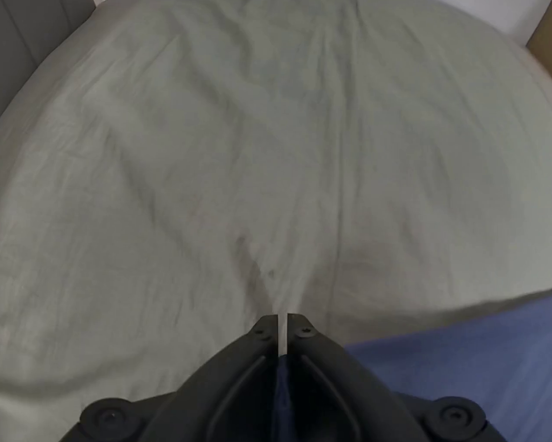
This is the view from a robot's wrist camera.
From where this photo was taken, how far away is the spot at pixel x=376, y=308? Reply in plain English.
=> The spot at pixel x=376, y=308 appears at a camera distance of 136 mm.
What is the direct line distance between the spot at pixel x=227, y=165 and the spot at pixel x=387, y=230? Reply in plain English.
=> The spot at pixel x=387, y=230 lies at a distance from the spot at pixel x=227, y=165 of about 118 mm.
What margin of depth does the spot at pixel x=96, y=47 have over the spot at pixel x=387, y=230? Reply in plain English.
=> The spot at pixel x=96, y=47 is more remote from the camera than the spot at pixel x=387, y=230 by 106 mm.
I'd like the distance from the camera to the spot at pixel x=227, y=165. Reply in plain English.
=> From the viewpoint of this photo, the spot at pixel x=227, y=165 is 169 mm away.
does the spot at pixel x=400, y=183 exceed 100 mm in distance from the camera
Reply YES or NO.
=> YES
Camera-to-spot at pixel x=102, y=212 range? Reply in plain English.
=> The spot at pixel x=102, y=212 lies at roughly 155 mm from the camera.
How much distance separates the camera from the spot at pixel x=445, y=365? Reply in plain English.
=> The spot at pixel x=445, y=365 appears at a camera distance of 122 mm.
